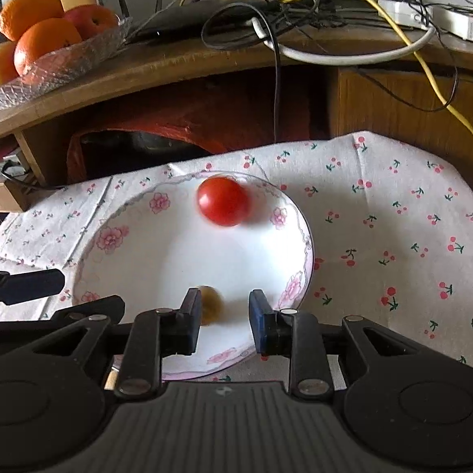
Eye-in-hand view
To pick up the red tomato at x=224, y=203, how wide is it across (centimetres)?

4.4 centimeters

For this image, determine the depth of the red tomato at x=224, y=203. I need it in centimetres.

23.0 centimeters

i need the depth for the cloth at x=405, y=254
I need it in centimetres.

20.1 centimeters

